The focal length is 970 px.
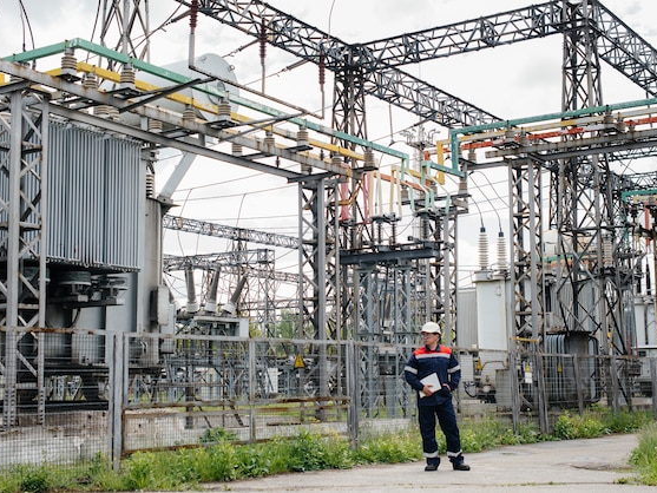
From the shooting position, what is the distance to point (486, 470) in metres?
12.8

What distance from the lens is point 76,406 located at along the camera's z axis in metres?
15.3

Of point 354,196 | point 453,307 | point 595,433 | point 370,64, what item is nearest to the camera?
point 595,433

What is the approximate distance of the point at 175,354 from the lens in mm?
18489

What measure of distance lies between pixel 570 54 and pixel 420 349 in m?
22.2

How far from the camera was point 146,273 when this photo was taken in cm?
2049

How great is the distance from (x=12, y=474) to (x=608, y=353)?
23.6 metres

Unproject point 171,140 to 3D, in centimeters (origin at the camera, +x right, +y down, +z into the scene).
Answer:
(-320, -215, 1985)

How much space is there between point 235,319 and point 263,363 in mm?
25729

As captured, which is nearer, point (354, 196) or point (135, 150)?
point (135, 150)

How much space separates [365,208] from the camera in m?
29.0

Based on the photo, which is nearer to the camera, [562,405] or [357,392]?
[357,392]

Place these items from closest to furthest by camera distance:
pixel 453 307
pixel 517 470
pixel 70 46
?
pixel 517 470, pixel 70 46, pixel 453 307

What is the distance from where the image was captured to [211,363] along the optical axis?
16.0 metres

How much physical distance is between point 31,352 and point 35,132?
3743 mm

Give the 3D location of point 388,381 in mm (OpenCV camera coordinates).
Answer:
(1235, 2772, 19930)

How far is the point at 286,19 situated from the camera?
30.2 meters

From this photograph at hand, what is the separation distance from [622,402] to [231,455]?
15.4 metres

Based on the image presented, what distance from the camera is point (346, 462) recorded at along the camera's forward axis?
43.0 ft

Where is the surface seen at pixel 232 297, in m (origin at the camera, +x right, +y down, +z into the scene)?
(-5.55, 2.98, 56.48)

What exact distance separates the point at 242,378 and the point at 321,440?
3502 millimetres

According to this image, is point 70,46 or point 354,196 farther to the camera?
point 354,196

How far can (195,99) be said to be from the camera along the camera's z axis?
21.4 m
